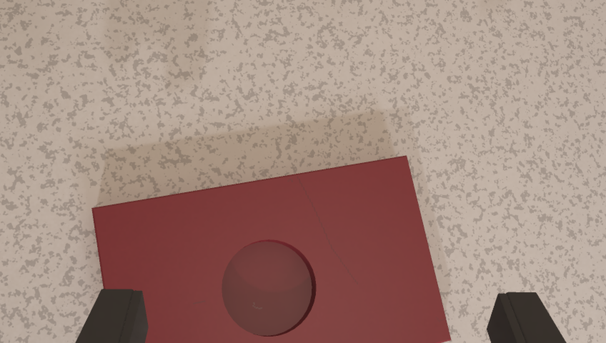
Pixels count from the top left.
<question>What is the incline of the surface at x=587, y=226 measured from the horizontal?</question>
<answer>~0 degrees</answer>
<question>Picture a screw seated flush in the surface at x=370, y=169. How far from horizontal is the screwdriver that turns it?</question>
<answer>~90 degrees</answer>
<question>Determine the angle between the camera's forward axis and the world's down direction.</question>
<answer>~17 degrees</answer>
